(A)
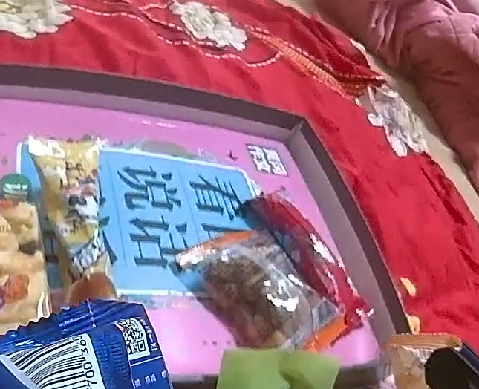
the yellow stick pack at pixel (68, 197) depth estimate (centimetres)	21.3
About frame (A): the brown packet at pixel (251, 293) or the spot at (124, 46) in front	brown packet at pixel (251, 293)
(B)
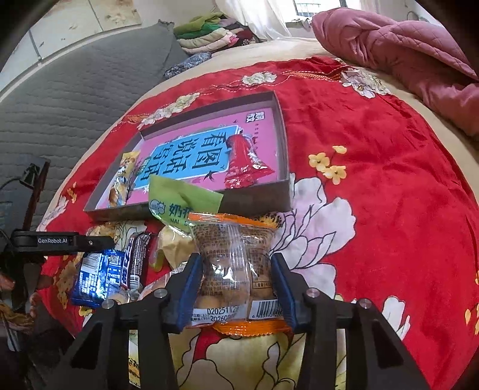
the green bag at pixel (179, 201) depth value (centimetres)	15.5
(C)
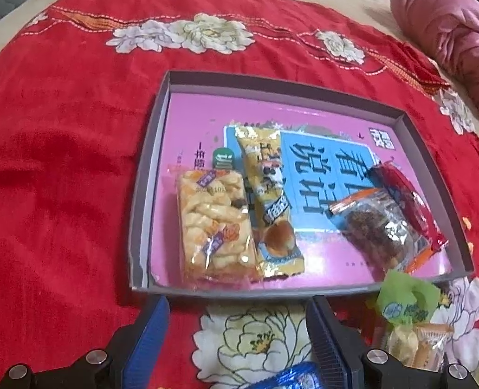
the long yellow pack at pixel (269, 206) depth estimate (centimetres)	20.0
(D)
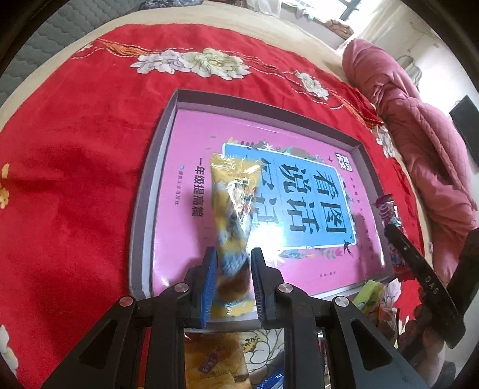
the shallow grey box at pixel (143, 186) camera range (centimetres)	12.0
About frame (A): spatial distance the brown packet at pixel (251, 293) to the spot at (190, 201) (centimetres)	8.4
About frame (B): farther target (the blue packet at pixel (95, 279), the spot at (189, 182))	spot at (189, 182)
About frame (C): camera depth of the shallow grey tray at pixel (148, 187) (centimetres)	21.4
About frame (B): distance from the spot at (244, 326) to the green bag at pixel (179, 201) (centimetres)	11.3
